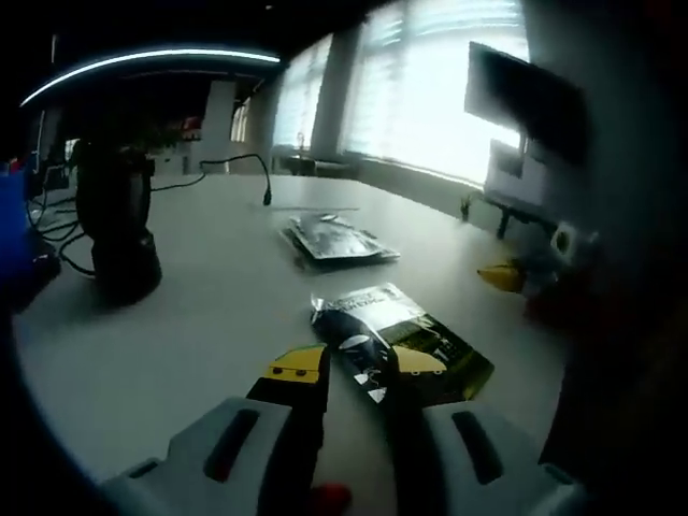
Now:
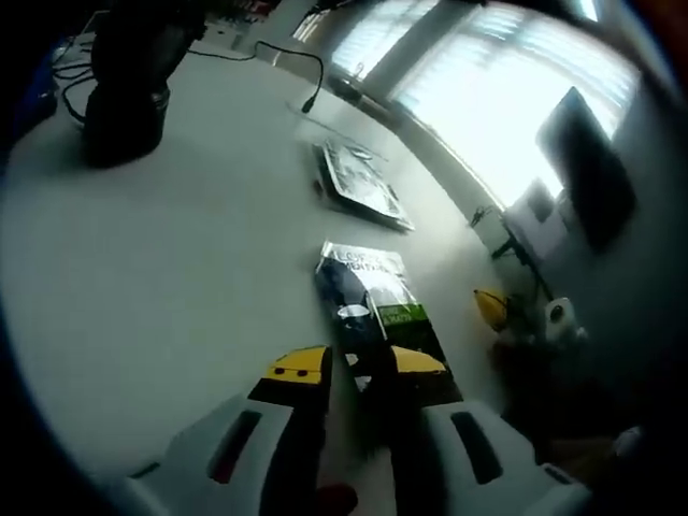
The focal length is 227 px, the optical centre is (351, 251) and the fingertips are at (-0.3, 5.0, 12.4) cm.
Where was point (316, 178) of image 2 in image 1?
[296, 256]
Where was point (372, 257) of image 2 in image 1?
[363, 295]
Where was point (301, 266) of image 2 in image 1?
[299, 322]
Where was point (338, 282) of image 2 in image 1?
[333, 325]
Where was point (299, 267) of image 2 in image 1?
[297, 323]
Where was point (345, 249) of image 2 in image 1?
[335, 299]
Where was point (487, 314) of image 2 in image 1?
[500, 283]
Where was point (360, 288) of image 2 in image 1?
[356, 323]
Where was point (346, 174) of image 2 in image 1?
[320, 240]
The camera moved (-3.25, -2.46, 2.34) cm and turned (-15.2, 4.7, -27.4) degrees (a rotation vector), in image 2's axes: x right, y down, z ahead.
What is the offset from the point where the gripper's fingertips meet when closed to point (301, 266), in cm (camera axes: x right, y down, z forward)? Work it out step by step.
Same point in image 1: (299, 322)
Lens distortion: too large to triangulate
Depth by eye ≈ 17.4 cm
Right of the camera = (x − centre x) × depth ÷ focal length = (301 − 351) × 17.4 ÷ 227 = -3.8 cm
Down from the camera = (y − centre y) × depth ÷ focal length = (266 − 251) × 17.4 ÷ 227 = 1.1 cm
From the fingertips = (right, down, depth) − fingertips = (-3.8, 1.1, 17.4) − (-0.3, 5.0, 12.4) = (-3.5, -3.9, 5.0) cm
Between the fingers? no
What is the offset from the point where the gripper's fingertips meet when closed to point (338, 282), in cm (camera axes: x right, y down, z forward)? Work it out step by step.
Same point in image 1: (333, 325)
Lens distortion: small
With the camera's turn undone = (333, 325) rotated by (15.2, -4.7, 27.4) degrees = (298, 245)
Parallax in x = 298 − 338 = -40 px
Pixels from centre = 298 − 351 = -53 px
Depth = (focal length × move right − pixels from centre × move ahead) ÷ parallax = (227 × (-3.25) − (-53) × 2.34) ÷ (-40) = (-737.75 − (-124.02)) ÷ (-40) = -613.73 ÷ (-40) = 15.3 cm
Right of the camera = (x − centre x) × depth ÷ focal length = (338 − 351) × 15.3 ÷ 227 = -0.9 cm
Down from the camera = (y − centre y) × depth ÷ focal length = (282 − 251) × 15.3 ÷ 227 = 2.1 cm
From the fingertips = (right, down, depth) − fingertips = (-0.9, 2.1, 15.3) − (-0.3, 5.0, 12.4) = (-0.6, -2.9, 2.9) cm
Between the fingers? no
